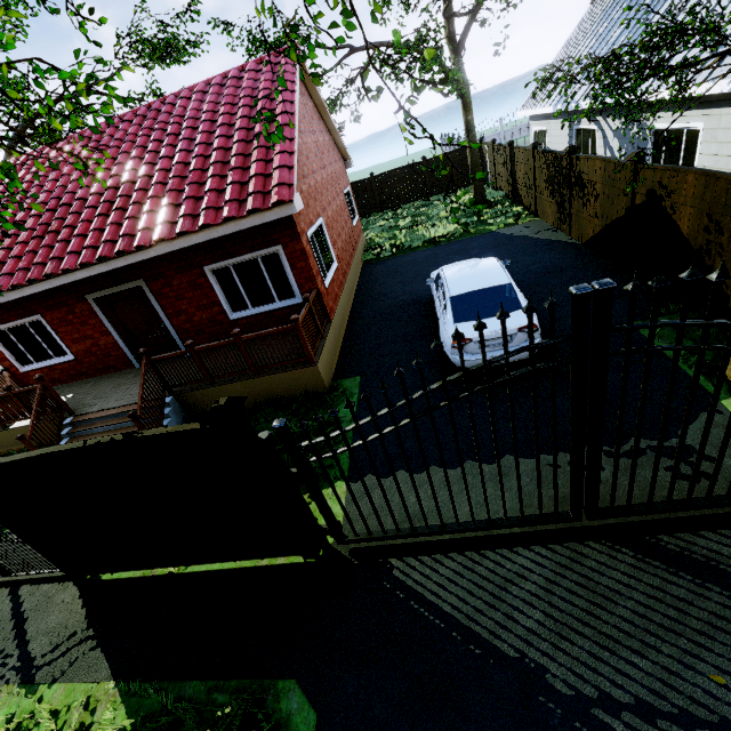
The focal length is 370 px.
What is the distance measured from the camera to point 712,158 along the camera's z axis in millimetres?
7930

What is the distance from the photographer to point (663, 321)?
289 cm

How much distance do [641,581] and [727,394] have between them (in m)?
3.23

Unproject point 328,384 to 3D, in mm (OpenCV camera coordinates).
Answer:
(-809, 411, 7969)

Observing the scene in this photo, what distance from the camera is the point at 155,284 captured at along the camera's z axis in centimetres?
900

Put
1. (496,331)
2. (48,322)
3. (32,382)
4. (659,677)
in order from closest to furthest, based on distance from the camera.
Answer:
(659,677) → (496,331) → (48,322) → (32,382)

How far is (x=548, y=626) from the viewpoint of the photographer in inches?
140

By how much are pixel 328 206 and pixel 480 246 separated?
5613 mm

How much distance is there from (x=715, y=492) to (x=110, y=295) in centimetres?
1207

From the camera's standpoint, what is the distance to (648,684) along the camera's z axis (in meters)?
3.06

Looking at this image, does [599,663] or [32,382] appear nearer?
[599,663]

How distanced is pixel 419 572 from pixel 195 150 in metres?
10.1

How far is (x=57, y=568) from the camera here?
213 inches

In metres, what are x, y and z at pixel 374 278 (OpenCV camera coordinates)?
(0.32, -3.23, 13.49)

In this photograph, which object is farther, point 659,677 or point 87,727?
point 87,727

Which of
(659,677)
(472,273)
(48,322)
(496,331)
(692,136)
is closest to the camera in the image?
(659,677)

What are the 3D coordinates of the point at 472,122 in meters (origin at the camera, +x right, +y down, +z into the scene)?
(4.68, -10.62, 16.00)

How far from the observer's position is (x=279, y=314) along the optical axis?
9.19 m

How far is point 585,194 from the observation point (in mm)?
9984

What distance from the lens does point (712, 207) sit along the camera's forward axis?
582 centimetres

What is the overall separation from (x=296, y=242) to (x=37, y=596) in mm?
7672

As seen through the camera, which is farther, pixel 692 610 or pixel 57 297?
pixel 57 297

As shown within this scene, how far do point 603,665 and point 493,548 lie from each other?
4.37 feet
